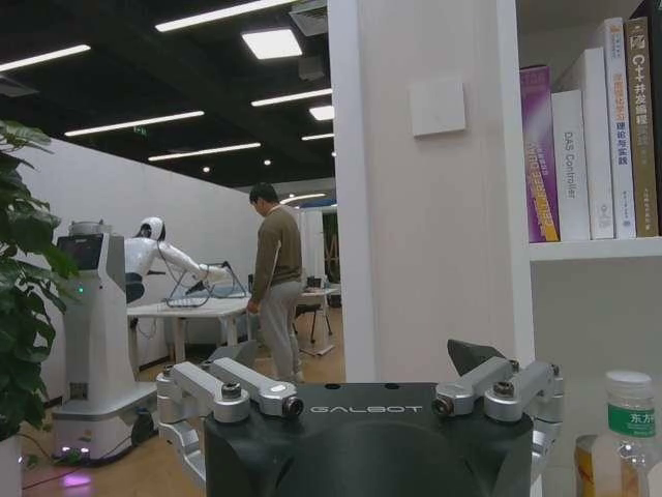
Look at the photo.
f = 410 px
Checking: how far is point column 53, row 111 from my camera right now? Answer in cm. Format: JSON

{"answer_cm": 650.0}

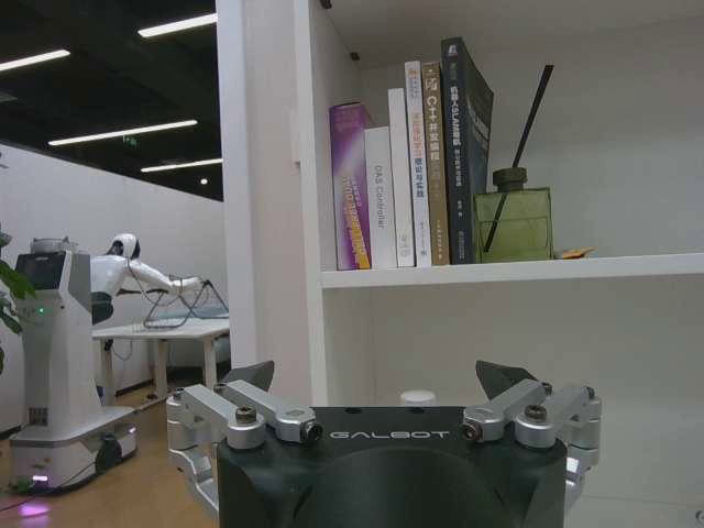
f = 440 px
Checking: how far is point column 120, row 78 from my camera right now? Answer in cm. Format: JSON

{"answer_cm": 565.7}

